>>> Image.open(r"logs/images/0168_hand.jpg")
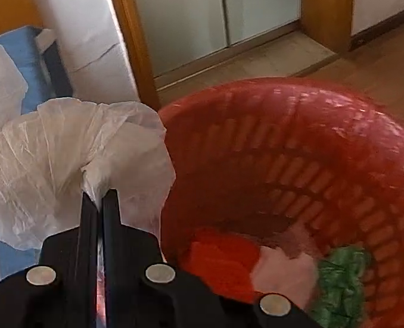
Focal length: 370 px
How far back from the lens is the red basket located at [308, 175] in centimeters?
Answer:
39.1
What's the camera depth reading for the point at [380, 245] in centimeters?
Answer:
33.1
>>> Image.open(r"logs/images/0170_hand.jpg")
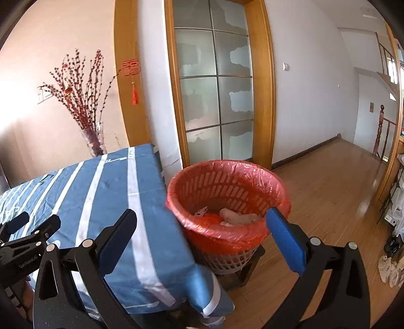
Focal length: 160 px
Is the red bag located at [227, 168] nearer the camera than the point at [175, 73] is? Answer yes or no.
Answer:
Yes
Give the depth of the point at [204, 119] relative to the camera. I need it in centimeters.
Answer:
149.5
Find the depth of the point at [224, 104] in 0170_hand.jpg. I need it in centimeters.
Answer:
151.2
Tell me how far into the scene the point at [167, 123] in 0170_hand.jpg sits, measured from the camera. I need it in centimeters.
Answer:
107.2
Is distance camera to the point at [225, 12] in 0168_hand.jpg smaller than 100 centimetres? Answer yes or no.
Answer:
No
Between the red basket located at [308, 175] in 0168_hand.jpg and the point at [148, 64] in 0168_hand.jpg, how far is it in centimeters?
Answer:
82.7
